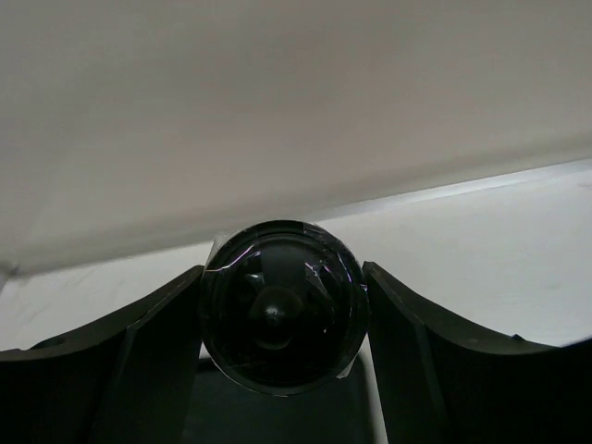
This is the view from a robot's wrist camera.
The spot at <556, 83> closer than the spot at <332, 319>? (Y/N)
N
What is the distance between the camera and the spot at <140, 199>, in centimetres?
53.2 cm
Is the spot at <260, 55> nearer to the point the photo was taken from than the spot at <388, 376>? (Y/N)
N
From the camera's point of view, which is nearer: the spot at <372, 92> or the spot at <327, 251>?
The spot at <327, 251>
